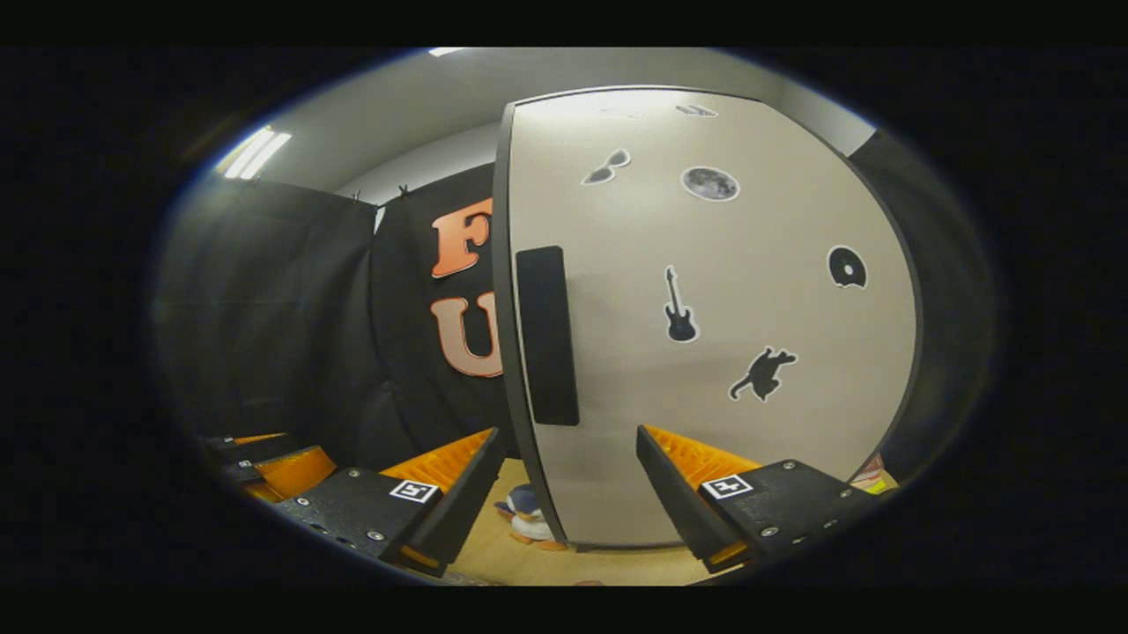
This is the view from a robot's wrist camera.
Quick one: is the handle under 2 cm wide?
No
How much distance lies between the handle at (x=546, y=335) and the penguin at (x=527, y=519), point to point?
Around 42.0 cm
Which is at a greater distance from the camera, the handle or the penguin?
The penguin
